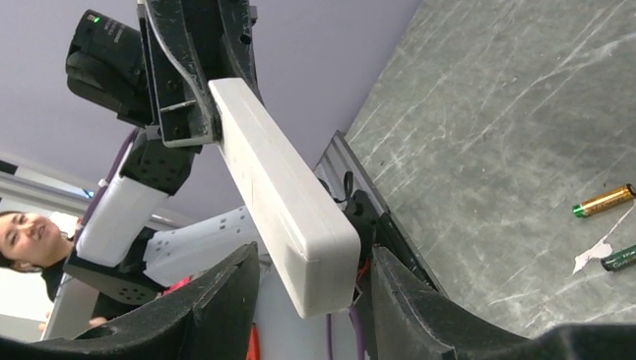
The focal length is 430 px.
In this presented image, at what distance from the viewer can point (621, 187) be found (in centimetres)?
29.7

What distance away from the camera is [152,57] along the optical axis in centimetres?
27.8

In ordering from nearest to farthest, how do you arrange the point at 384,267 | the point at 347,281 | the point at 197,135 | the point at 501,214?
the point at 384,267 < the point at 347,281 < the point at 197,135 < the point at 501,214

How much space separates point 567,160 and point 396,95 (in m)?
0.343

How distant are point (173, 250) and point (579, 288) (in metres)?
0.449

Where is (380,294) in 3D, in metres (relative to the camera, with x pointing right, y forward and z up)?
(0.017, 0.116, -0.032)

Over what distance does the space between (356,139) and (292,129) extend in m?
0.127

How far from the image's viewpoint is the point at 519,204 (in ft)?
1.254

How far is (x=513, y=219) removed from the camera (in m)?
0.382

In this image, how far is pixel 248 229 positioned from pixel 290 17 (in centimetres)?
36.6

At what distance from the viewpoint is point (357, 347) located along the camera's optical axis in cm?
50.8

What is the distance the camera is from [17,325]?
2.848 meters

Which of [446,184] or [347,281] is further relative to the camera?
[446,184]

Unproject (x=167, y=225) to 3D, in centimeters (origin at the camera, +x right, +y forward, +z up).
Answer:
(-28.9, 82.8, -8.9)

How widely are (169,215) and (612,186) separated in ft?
2.383

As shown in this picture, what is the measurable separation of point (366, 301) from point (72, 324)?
2.246 ft

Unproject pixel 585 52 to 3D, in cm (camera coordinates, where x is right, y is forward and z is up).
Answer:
(24.0, 37.8, 11.4)

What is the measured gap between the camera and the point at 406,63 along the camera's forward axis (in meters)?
0.675

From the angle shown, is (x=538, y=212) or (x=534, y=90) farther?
(x=534, y=90)

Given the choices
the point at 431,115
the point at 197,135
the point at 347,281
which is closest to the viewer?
the point at 347,281

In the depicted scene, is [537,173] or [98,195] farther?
[98,195]

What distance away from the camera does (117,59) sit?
0.340 m

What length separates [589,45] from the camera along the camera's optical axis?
377 mm
